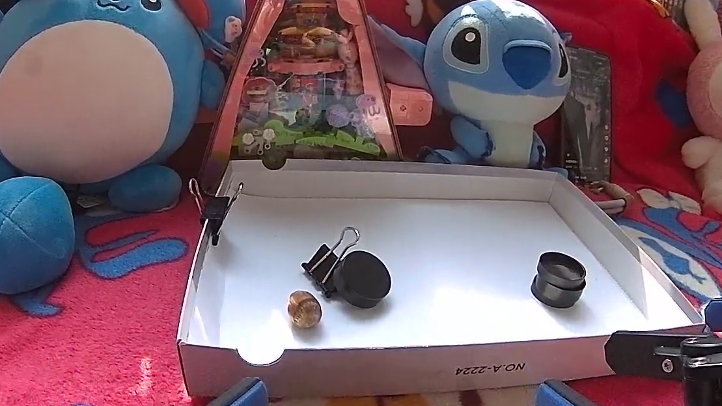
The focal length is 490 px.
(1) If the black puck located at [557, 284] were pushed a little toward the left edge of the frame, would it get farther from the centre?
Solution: no
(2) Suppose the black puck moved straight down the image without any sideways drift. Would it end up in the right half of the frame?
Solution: yes
